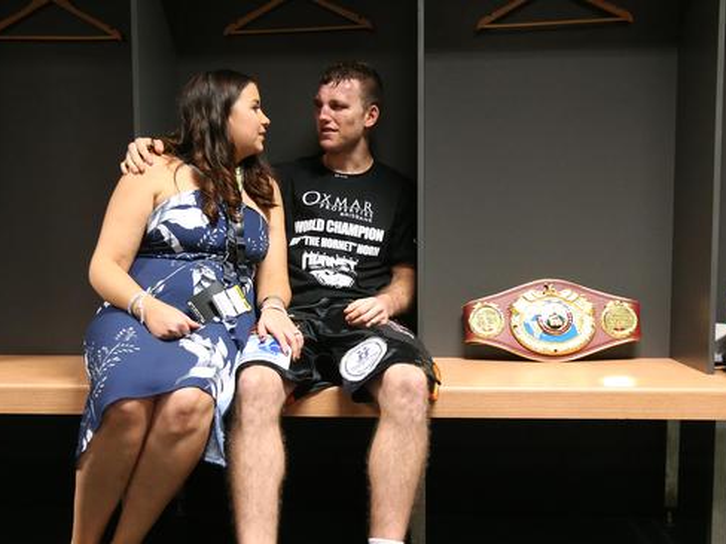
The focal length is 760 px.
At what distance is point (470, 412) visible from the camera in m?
1.91

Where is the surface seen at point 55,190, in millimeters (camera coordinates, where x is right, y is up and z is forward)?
(-1050, 277, 2607)

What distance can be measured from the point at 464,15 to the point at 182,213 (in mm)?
1166

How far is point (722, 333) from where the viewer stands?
223 centimetres

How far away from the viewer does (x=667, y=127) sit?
7.91 feet

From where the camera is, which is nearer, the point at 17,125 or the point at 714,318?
the point at 714,318

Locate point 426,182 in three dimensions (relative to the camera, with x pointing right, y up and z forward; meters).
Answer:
(0.21, 0.29, 2.47)

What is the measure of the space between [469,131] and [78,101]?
1322 mm

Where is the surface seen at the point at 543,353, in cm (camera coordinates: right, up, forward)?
(55, -25, 231)

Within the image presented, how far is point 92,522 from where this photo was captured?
1760 mm

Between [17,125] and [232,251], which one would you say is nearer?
[232,251]

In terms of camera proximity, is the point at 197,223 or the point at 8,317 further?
the point at 8,317

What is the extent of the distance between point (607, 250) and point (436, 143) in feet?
2.16

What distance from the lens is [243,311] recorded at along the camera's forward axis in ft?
6.48

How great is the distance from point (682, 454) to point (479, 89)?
4.54 feet

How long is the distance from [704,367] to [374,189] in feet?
3.56

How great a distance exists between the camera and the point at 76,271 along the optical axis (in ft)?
8.61

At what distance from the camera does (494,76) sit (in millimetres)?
2455

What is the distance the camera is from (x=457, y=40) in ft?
8.05

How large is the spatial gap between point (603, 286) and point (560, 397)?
0.69 m

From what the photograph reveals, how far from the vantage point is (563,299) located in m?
2.35
